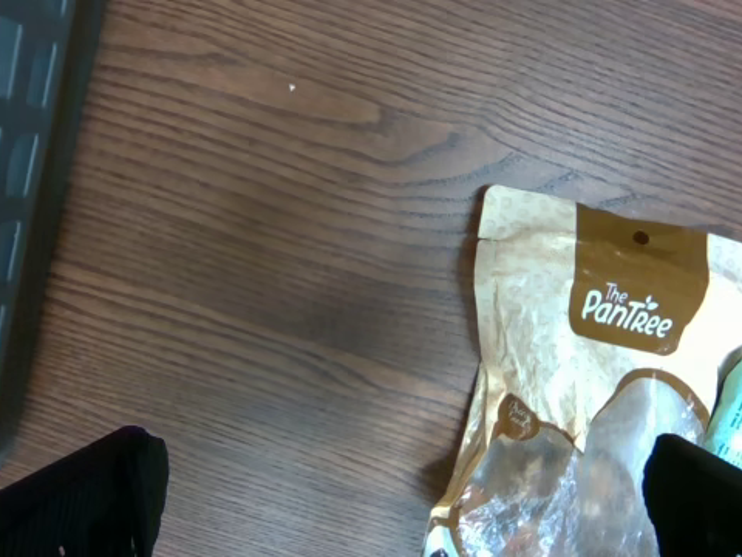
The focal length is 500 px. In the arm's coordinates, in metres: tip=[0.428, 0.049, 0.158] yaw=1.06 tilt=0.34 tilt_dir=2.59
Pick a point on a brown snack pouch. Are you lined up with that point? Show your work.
Brown snack pouch: pixel (622, 300)
Where the gripper would land: (393, 308)
Error right in the image ≈ 0.104 m
Error up in the image ≈ 0.010 m
Image right, in the arm's axes = (cos(yaw), sin(yaw)) = (cos(1.06), sin(1.06)) = (0.489, 0.872)
Image up, in the arm's axes = (-sin(yaw), cos(yaw)) = (-0.872, 0.489)
Move = error right * image right + error up * image up = 0.104 * (0.489, 0.872) + 0.010 * (-0.872, 0.489) = (0.042, 0.096) m
New position = tip + move = (0.428, 0.049) + (0.042, 0.096) = (0.470, 0.145) m
Distance to move = sqrt(0.042^2 + 0.096^2) = 0.105 m
Lined up (within 0.02 m)? 0.105 >= 0.02, so no
